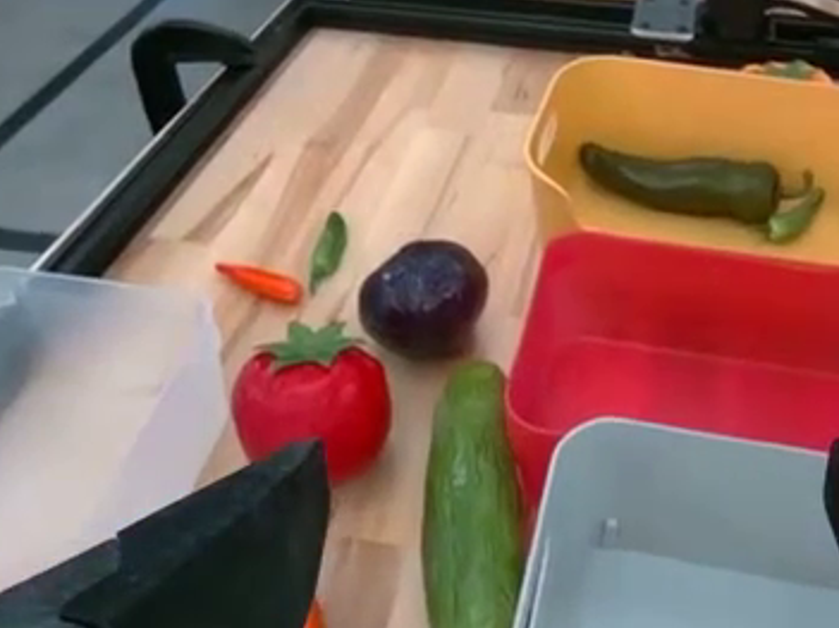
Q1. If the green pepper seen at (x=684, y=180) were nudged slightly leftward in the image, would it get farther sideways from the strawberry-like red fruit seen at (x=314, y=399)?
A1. No

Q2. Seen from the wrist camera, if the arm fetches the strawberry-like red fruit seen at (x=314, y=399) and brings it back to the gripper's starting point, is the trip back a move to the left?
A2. No

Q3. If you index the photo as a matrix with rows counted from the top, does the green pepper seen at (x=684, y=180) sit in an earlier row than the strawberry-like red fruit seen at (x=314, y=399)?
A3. Yes

